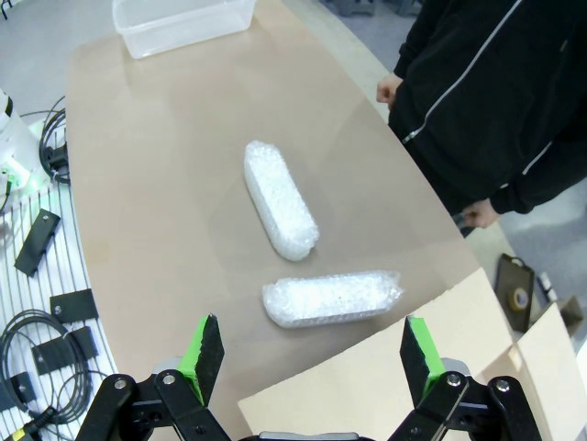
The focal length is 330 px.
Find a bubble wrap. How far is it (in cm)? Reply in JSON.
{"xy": [284, 213], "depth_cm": 43.5}
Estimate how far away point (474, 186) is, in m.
0.595
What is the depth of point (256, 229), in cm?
50.3
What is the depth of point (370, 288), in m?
0.404
